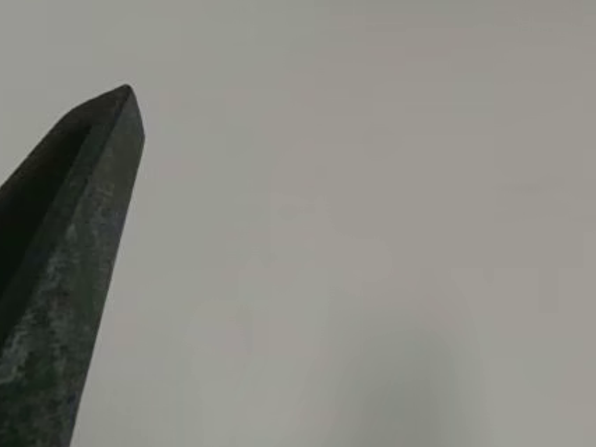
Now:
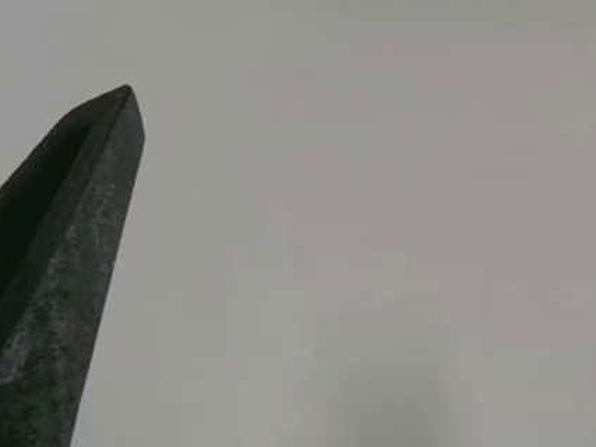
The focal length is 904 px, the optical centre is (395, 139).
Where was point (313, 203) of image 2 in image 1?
[346, 212]
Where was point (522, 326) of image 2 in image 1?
[562, 348]
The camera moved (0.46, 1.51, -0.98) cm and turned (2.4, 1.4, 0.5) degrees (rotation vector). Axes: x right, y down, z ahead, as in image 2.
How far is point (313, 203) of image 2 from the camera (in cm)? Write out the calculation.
Match in image 1: (346, 212)
Lens distortion: small
With the camera's turn undone = (346, 212) rotated by (-2.4, -1.4, -0.5) degrees = (324, 251)
Shift in y = 251 - 203 = 48 px
Pixels from centre = 251 - 139 = 112 px
Depth = (focal length · move down - pixels from centre · move ahead) / shift = (904 · 1.51 - 112 · (-0.98)) / 48 = (1365.04 - (-109.76)) / 48 = 1474.8 / 48 = 30.7 cm
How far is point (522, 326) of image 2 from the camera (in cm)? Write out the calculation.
Match in image 1: (562, 348)
Lens distortion: small
With the camera's turn undone = (562, 348) rotated by (-2.4, -1.4, -0.5) degrees = (543, 386)
Shift in y = 386 - 326 = 60 px
Pixels from centre = 386 - 139 = 247 px
Depth = (focal length · move down - pixels from centre · move ahead) / shift = (904 · 1.51 - 247 · (-0.98)) / 60 = (1365.04 - (-242.06)) / 60 = 1607.1 / 60 = 26.8 cm
